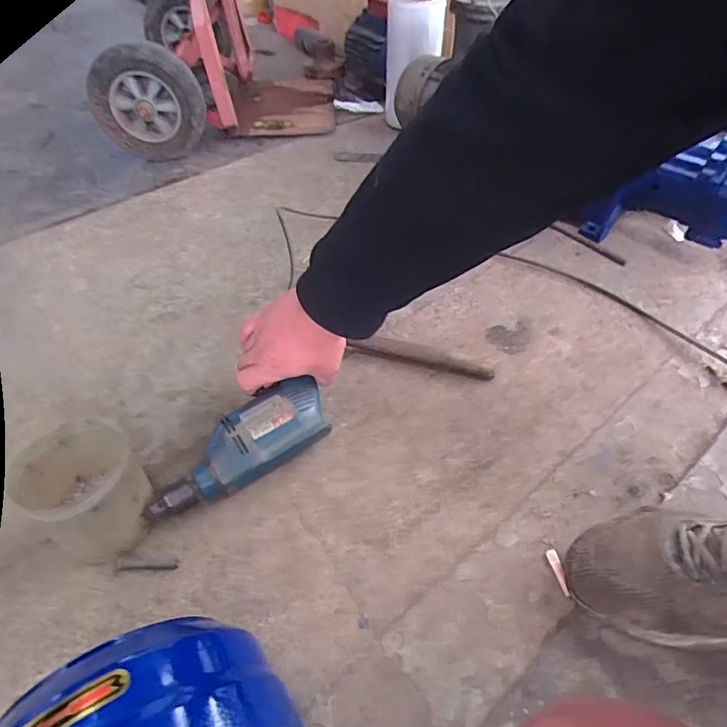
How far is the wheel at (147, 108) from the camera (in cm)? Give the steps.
Opposite edges: (87, 100), (205, 100)
Actual size ≈ 24.6 cm
Size in the image = 205 - 87 = 118 px
Focal length ≈ 510 px
Depth = focal length × actual size / size in the image = 510 × 24.6 / 118 = 106.3 cm
